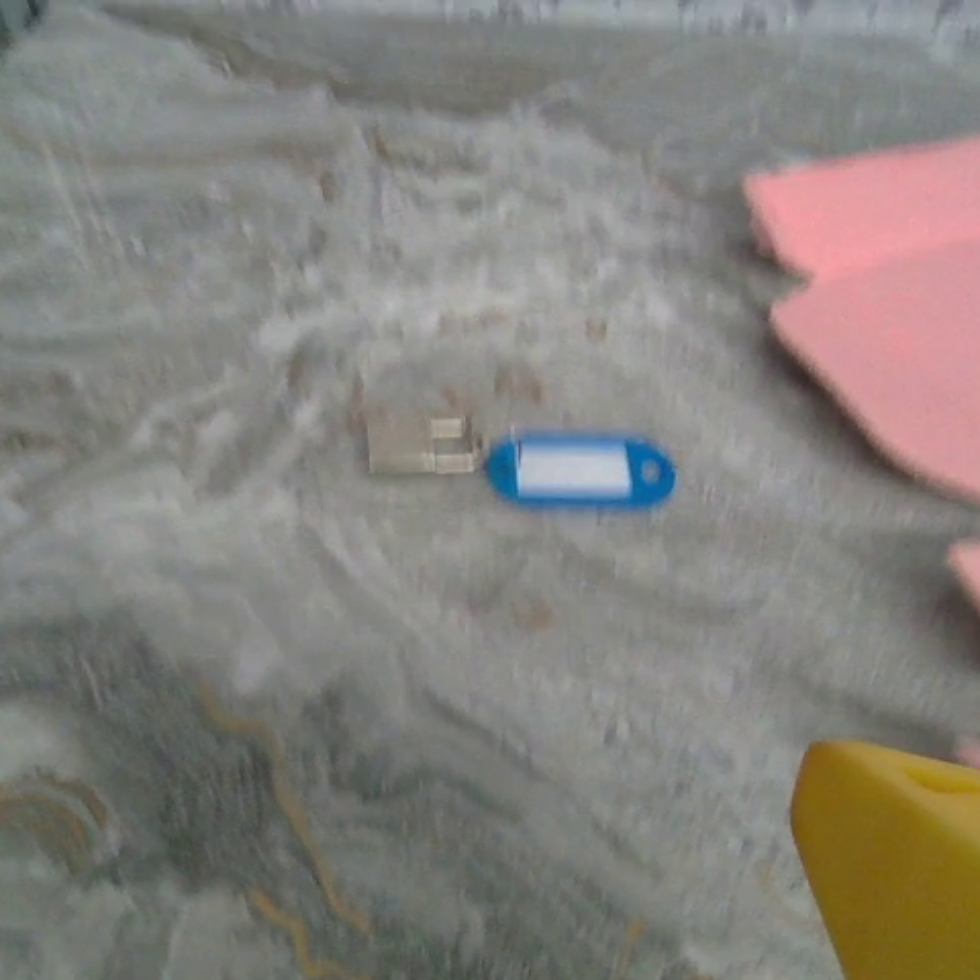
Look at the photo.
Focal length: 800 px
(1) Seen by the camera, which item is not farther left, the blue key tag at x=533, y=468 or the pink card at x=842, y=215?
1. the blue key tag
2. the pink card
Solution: 2
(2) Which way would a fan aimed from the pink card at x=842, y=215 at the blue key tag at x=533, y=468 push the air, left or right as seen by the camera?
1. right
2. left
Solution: 2
